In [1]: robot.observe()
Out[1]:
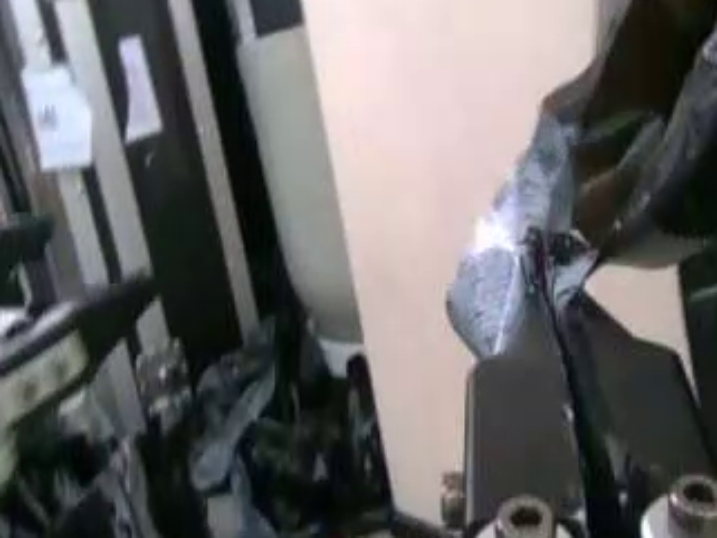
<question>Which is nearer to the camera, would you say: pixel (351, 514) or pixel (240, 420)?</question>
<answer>Pixel (351, 514) is the nearer one.</answer>
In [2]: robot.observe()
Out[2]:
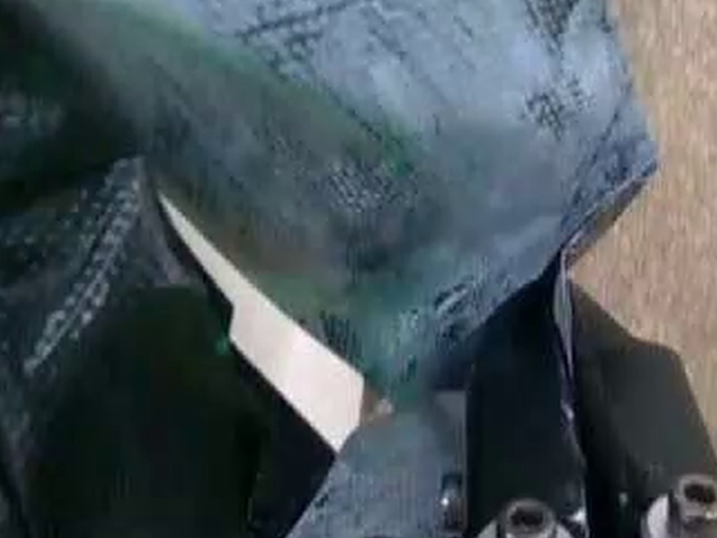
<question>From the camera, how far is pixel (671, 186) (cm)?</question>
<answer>Looks like 33 cm.</answer>
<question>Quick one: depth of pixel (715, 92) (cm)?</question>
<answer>Its depth is about 34 cm.</answer>
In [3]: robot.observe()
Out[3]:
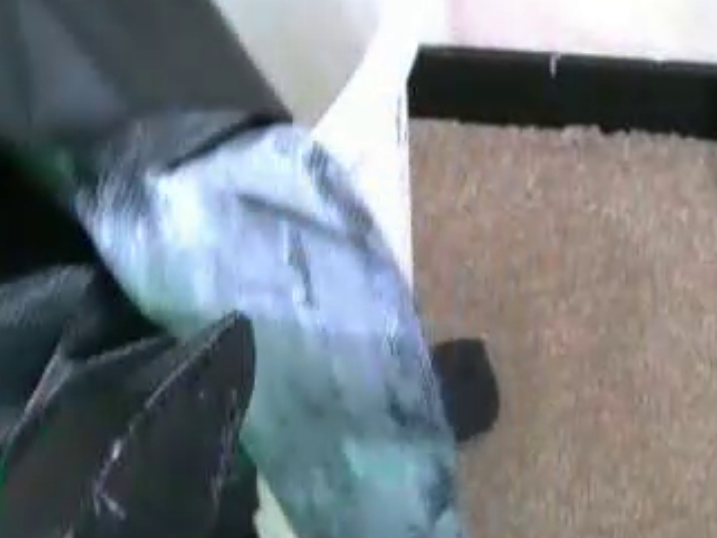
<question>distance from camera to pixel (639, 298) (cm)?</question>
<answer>That's 49 cm.</answer>
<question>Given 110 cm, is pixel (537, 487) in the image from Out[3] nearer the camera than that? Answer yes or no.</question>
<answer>Yes.</answer>
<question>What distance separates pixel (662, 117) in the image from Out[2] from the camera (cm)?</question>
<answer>34 cm.</answer>
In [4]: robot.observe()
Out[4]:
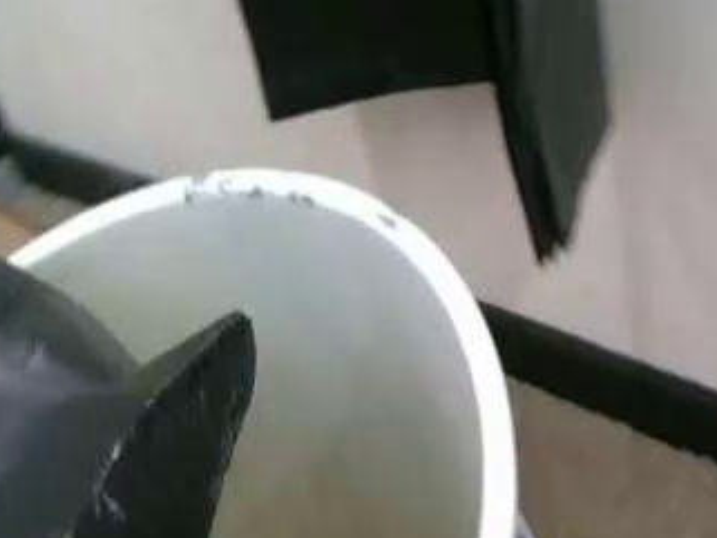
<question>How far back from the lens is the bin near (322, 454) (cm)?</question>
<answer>The camera is 38 cm from the bin near (322, 454).</answer>
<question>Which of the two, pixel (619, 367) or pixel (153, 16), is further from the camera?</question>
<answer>I'd go with pixel (153, 16).</answer>
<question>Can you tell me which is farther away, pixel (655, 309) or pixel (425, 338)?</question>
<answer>Pixel (655, 309) is further away.</answer>
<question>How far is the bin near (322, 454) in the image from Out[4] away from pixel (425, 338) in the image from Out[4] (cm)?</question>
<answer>About 11 cm, straight-line.</answer>
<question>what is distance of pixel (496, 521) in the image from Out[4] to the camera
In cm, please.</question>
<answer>It's about 21 cm away.</answer>
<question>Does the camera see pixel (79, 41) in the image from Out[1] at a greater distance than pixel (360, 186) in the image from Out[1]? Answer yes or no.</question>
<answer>Yes.</answer>
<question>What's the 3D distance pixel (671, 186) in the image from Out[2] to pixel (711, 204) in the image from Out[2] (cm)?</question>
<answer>Close to 2 cm.</answer>
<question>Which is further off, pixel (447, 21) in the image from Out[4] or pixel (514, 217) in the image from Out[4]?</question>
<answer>That's pixel (514, 217) in the image from Out[4].</answer>
